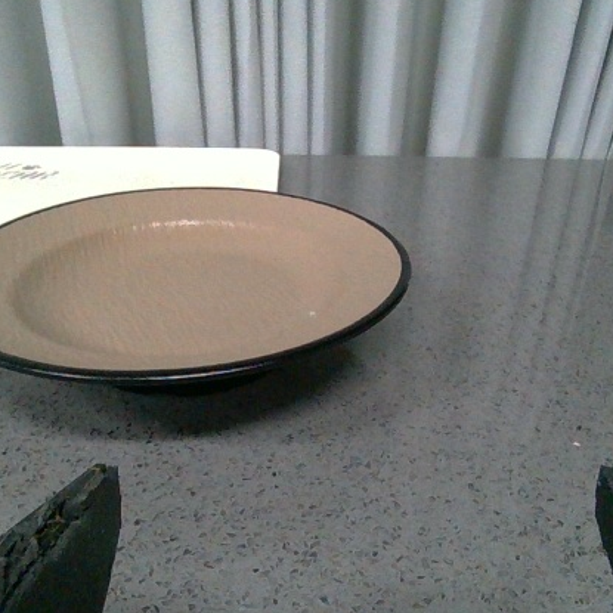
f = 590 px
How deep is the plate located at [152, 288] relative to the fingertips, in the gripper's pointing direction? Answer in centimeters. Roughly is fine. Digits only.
22

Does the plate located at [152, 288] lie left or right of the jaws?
left

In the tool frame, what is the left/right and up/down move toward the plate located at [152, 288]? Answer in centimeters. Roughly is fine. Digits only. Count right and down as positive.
(-9, 6)

